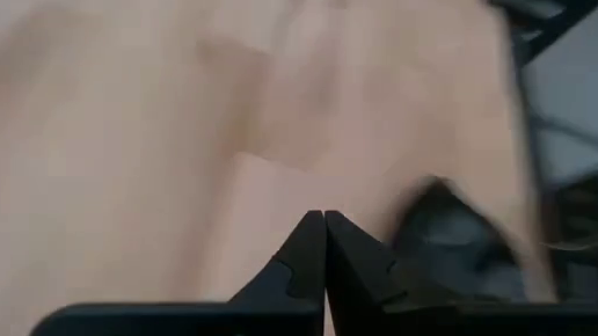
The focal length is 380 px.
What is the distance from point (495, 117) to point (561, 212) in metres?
0.085

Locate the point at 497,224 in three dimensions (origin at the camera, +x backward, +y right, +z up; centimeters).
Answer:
(-23.8, 12.5, -3.5)

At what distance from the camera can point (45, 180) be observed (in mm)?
173

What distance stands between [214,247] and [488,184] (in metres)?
0.183

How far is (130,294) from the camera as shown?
16.1 cm

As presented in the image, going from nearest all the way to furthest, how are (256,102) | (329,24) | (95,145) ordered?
(95,145) → (256,102) → (329,24)

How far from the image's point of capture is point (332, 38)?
27.4 centimetres

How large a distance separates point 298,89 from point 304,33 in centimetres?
5.4

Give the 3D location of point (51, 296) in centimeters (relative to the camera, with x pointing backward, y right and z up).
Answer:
(-15.2, -10.3, -5.3)

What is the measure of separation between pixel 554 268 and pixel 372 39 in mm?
196

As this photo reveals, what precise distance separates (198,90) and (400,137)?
13.1 cm

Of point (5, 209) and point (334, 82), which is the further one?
point (334, 82)

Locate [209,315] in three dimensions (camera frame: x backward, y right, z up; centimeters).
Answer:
(-3.4, -0.8, -1.4)

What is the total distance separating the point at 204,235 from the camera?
182 mm

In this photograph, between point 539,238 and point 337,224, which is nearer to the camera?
point 337,224

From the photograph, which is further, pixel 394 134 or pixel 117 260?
pixel 394 134

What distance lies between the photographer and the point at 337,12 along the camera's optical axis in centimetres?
29.0

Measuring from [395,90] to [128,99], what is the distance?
17.6 cm

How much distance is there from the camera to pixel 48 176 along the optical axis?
17.4 cm

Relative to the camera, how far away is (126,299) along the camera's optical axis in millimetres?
160

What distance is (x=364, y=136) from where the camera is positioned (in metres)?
0.240

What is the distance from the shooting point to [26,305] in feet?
0.487

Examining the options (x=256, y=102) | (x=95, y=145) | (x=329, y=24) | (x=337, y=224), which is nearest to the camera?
(x=337, y=224)
